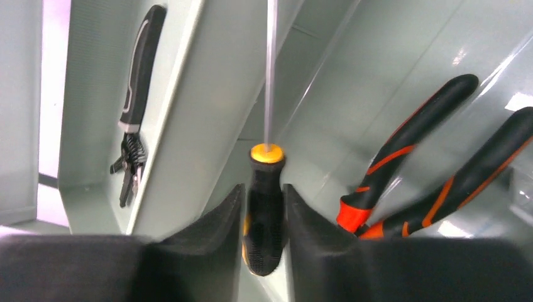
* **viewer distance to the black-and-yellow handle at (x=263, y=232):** 12.7 cm
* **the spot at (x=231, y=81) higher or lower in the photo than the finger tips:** higher
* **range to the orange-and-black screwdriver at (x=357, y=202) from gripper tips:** 9.2 cm
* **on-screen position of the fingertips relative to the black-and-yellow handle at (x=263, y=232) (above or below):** above
